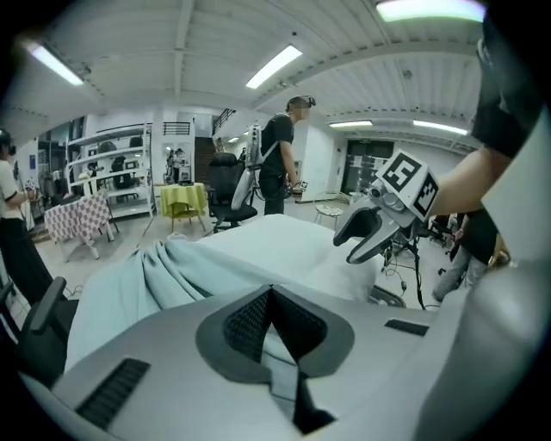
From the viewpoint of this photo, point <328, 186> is 4.71 meters away.
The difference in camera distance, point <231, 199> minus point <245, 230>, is 1.50 meters.
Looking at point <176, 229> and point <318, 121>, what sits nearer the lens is point <176, 229>.
